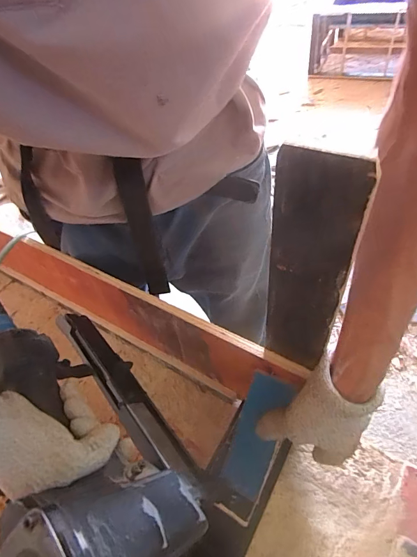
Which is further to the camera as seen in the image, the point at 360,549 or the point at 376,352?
the point at 360,549

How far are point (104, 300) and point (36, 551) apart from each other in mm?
363

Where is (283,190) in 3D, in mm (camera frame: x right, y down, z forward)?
(50, -59, 240)

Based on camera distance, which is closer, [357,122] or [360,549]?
[360,549]

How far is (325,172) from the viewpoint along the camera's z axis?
8.48 inches

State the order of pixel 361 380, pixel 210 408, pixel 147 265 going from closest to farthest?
pixel 361 380 → pixel 147 265 → pixel 210 408

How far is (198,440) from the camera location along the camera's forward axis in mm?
495

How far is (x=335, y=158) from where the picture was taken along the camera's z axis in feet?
0.677

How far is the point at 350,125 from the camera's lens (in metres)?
2.374

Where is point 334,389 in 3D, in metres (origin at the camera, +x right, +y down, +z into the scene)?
(0.108, 0.096, 0.314)

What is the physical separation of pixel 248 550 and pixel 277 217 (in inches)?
14.71

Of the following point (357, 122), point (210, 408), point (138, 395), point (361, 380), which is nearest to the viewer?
point (361, 380)

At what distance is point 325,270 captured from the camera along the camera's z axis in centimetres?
27.4

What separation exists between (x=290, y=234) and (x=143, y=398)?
0.281m

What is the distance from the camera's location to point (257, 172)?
1.638 feet

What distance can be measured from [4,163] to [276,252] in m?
0.344

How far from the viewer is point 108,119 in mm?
237

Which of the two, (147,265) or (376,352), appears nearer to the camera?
(376,352)

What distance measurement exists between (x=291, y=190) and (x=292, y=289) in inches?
3.86

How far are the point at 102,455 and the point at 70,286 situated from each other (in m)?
0.360

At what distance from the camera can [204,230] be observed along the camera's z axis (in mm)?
519

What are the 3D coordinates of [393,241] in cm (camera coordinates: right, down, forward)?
(14.1, -2.9, 27.7)

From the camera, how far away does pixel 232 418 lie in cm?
51.1
